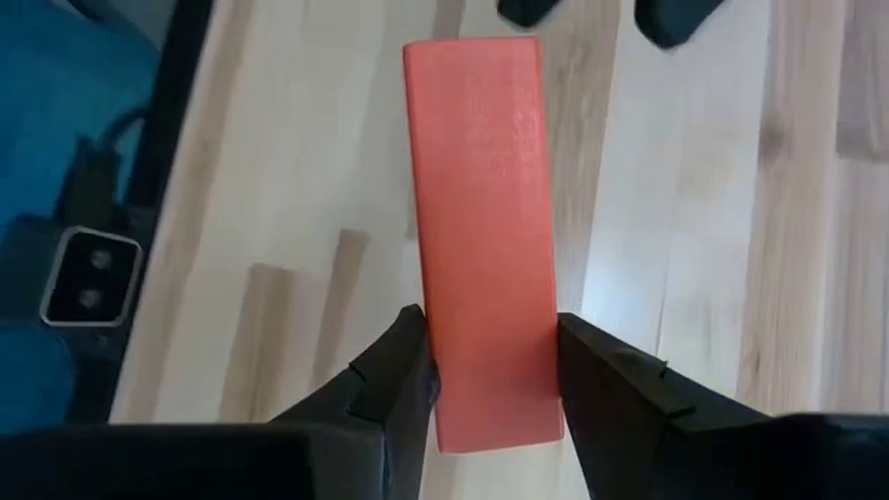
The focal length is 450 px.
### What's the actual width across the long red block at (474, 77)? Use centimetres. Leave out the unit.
2.7

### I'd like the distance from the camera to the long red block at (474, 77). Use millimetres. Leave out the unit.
92

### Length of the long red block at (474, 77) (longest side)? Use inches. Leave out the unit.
3.4

